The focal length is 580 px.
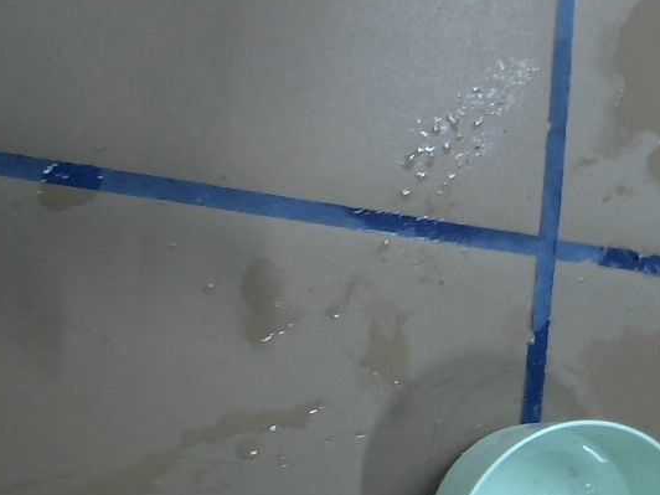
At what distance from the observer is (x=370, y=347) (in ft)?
0.860

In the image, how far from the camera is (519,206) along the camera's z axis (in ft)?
0.935

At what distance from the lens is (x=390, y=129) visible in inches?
10.81

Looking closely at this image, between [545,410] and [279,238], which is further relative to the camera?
[545,410]

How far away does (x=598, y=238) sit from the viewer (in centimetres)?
29.3

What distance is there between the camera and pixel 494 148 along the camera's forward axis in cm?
28.5

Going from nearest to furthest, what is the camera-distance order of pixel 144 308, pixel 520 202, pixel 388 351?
pixel 144 308, pixel 388 351, pixel 520 202

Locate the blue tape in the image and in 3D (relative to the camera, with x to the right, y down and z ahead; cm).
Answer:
(280, 200), at (-2.2, -2.1, 26.0)

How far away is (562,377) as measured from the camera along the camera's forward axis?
282mm

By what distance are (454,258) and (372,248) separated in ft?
0.132

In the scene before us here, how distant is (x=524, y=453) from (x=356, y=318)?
0.324 ft

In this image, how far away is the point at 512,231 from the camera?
0.283 meters

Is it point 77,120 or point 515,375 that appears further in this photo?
point 515,375

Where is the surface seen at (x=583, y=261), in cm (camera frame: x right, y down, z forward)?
(12.5, 0.7, 29.0)

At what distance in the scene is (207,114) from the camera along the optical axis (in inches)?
10.10

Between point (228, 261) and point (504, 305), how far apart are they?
0.433 ft

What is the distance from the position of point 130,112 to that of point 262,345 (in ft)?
0.382

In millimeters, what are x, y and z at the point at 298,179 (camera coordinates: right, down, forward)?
(-14, -31, 262)
